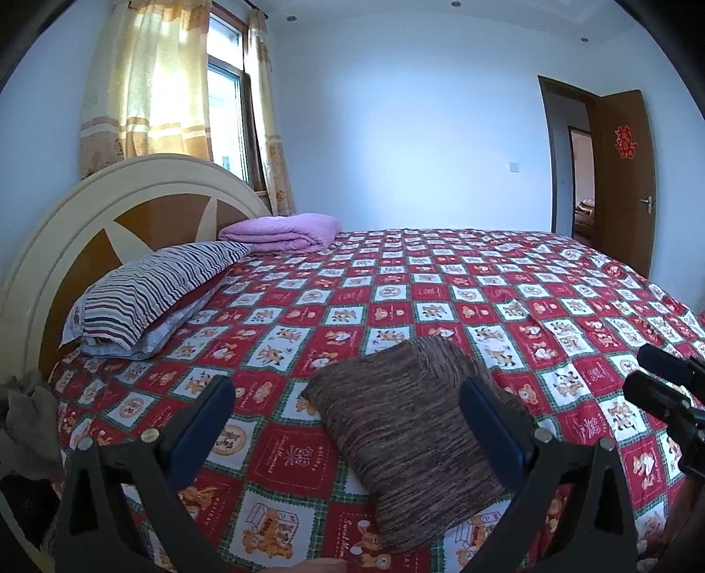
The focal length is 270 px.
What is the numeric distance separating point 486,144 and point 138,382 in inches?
105.34

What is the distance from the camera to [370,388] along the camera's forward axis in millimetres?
307

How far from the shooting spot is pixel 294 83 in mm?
1860

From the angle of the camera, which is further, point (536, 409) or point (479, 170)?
point (479, 170)

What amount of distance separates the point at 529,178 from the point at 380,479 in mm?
2693

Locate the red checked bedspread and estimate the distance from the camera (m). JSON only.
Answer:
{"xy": [396, 290], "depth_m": 0.656}

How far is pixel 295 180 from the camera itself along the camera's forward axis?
87.73 inches

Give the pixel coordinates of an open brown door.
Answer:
(625, 176)

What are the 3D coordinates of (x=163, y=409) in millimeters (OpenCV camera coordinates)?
(-275, 167, 317)

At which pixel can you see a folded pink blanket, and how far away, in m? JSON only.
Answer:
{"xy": [287, 233], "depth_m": 1.143}

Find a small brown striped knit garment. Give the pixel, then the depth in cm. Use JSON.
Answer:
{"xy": [414, 436], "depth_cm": 23.8}

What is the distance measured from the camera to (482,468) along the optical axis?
0.642 feet

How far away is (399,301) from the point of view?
23.98 inches

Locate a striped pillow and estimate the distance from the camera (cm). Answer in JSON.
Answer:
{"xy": [149, 295], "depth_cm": 46.1}

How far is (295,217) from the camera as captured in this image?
128.2cm

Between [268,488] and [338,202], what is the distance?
7.507ft

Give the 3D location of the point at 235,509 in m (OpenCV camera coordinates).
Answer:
(-0.108, 0.208, 0.192)

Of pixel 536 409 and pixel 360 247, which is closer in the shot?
pixel 536 409

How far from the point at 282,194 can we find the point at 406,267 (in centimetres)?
131.0

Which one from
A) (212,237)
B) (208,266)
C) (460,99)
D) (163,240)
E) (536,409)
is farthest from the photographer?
(460,99)

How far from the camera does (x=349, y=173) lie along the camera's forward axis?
84.62 inches

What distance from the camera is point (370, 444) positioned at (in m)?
0.233
